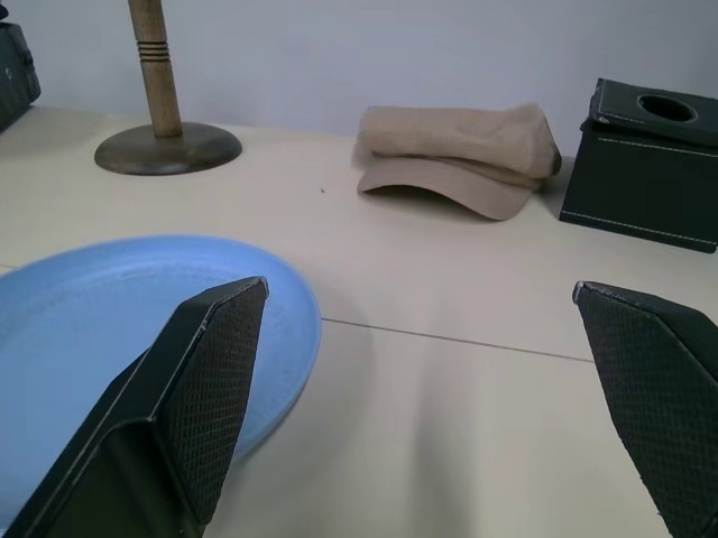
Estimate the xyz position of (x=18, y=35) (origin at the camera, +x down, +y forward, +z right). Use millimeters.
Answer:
(-286, 543, -411)

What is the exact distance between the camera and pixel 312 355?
206mm

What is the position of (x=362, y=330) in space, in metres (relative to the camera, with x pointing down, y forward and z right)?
(0.038, 0.268, 0.006)

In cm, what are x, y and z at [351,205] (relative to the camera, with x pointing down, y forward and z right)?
(-5.9, 42.4, -0.1)

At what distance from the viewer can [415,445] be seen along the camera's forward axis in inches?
7.96

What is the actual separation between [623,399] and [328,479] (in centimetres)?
13.5

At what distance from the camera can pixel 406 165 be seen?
41.4cm

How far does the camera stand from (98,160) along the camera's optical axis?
1.563 feet

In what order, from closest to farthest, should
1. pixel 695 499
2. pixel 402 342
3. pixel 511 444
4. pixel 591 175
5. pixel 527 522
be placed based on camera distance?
1. pixel 695 499
2. pixel 527 522
3. pixel 511 444
4. pixel 402 342
5. pixel 591 175

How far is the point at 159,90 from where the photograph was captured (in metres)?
0.478

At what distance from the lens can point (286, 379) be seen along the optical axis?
207mm

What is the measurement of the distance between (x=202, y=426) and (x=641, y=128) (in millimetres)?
406

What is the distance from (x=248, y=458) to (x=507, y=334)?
167 mm

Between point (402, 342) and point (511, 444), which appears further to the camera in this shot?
point (402, 342)

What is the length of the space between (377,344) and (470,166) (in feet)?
0.755

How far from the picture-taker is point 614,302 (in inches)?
3.40

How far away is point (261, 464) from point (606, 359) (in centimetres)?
14.8

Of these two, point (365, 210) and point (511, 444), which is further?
point (365, 210)

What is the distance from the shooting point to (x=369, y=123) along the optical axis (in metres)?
0.443

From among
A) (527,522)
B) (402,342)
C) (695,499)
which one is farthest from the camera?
(402,342)

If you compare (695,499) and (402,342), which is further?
(402,342)

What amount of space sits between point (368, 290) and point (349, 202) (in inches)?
5.97

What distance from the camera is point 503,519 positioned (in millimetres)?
173
